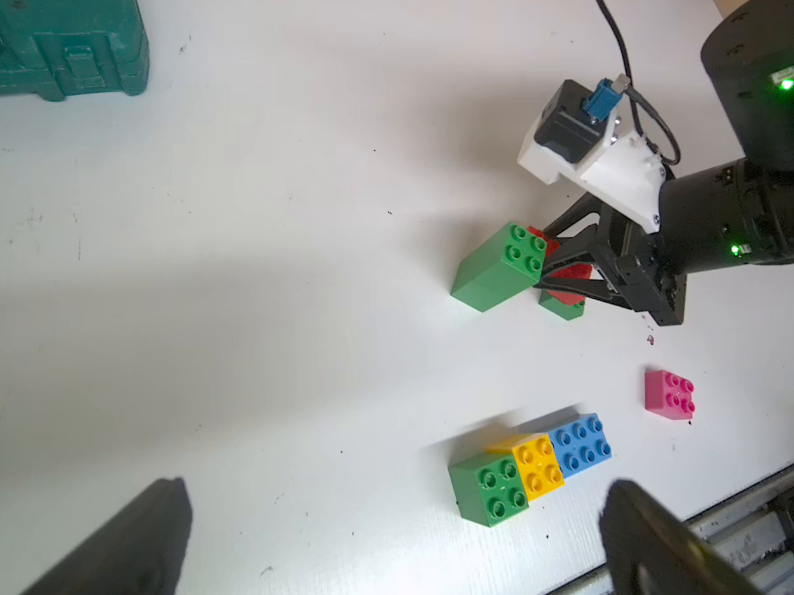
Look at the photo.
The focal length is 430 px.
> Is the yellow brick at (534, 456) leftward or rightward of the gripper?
right
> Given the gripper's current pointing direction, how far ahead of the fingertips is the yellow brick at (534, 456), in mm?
131 millimetres
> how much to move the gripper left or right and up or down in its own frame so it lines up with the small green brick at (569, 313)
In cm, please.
right by 14.9 centimetres, down by 11.5 centimetres
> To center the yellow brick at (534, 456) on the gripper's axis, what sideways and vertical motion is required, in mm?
right by 91 millimetres, down by 144 millimetres
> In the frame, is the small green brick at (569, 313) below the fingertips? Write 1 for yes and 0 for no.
0
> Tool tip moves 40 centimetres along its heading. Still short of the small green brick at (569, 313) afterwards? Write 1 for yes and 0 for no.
0
